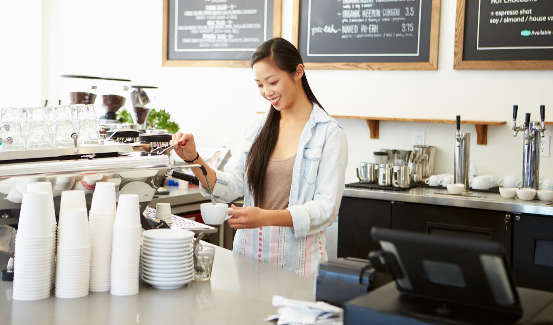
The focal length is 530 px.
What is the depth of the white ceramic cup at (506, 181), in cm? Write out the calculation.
Edges: (497, 181), (517, 181)
Actual size: about 11.5 cm
Size in the image = 517 - 497 = 20 px
Depth = focal length * actual size / size in the image = 530 * 11.5 / 20 = 304.8 cm
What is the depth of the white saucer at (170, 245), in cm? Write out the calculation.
Edges: (141, 244), (192, 245)
Actual size: about 14.3 cm
Size in the image = sqrt((192 - 141)^2 + (245 - 244)^2) = 51 px
Depth = focal length * actual size / size in the image = 530 * 14.3 / 51 = 148.6 cm
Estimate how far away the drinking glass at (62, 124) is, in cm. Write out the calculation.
Edges: (63, 105), (64, 146)
Actual size: about 13.4 cm
Size in the image = sqrt((64 - 63)^2 + (146 - 105)^2) = 41 px
Depth = focal length * actual size / size in the image = 530 * 13.4 / 41 = 173.2 cm
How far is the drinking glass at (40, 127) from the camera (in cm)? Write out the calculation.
Edges: (37, 106), (39, 148)
Actual size: about 13.1 cm
Size in the image = sqrt((39 - 37)^2 + (148 - 106)^2) = 42 px
Depth = focal length * actual size / size in the image = 530 * 13.1 / 42 = 165.3 cm
